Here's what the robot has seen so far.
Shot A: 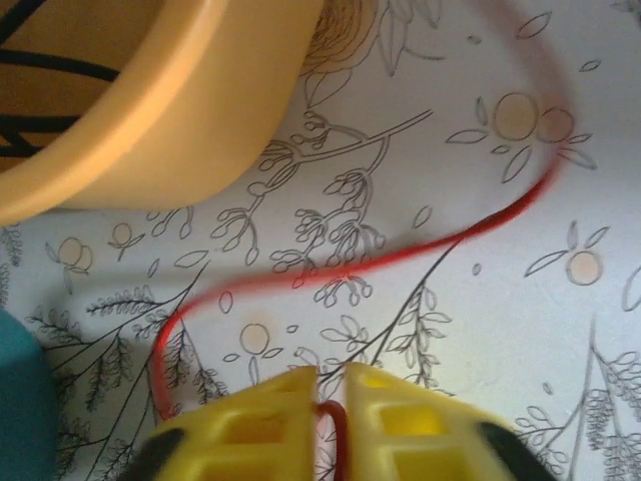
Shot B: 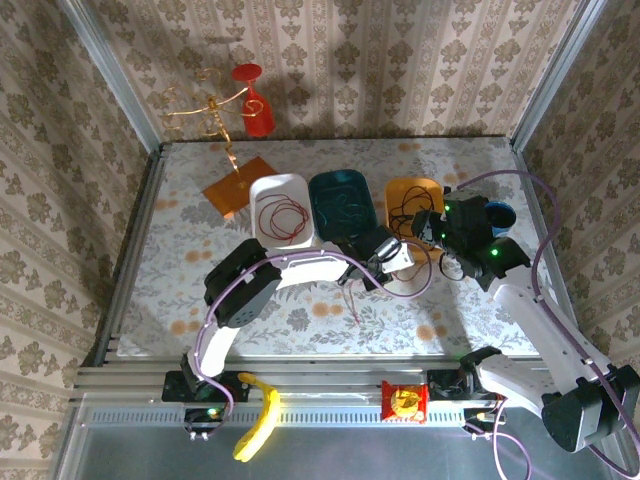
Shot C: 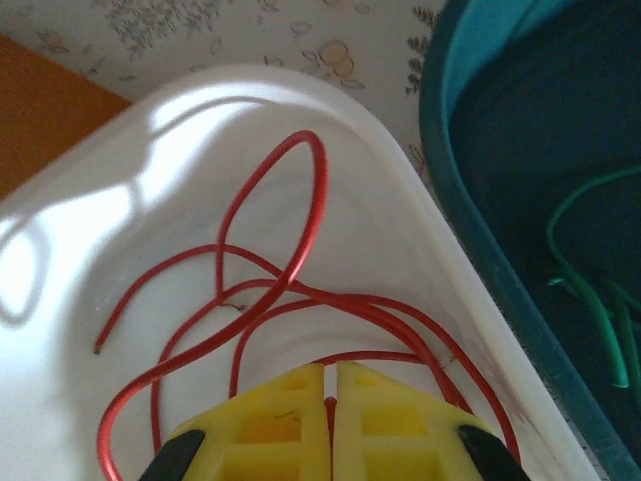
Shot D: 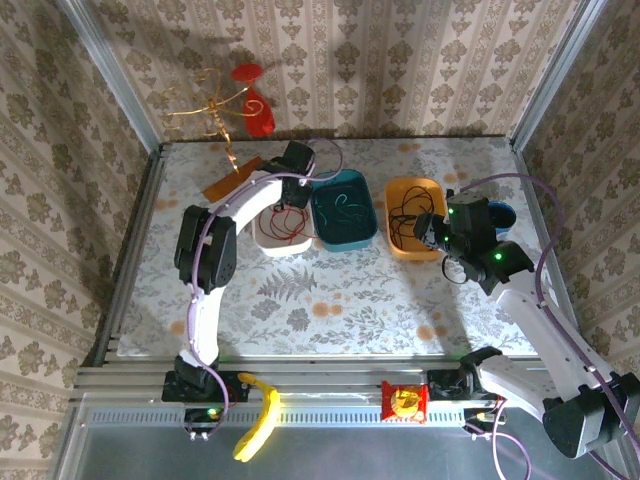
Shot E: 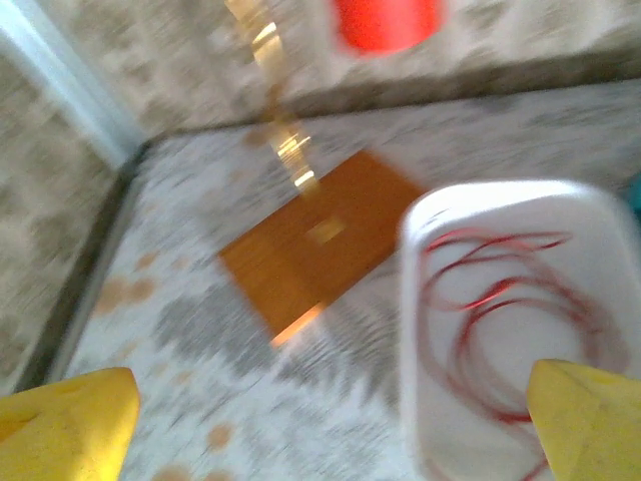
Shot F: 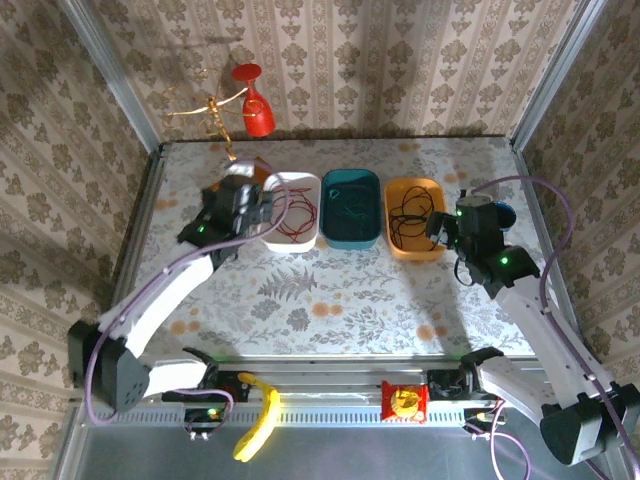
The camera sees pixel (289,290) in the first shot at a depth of 4.4 in.
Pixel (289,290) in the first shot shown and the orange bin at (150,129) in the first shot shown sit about 2.6 in from each other.
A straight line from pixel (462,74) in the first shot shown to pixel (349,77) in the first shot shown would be 1.2 in long.
